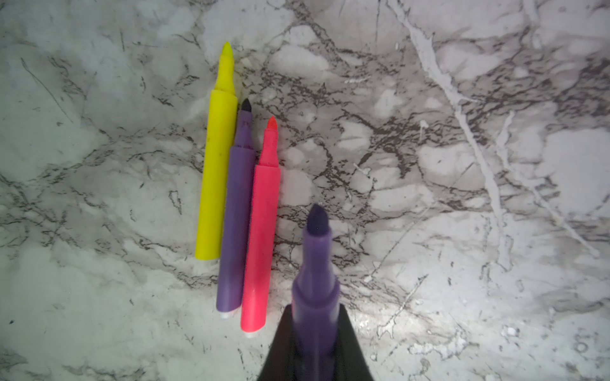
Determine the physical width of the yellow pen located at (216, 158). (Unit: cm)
1.3
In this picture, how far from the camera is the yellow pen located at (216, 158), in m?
0.124
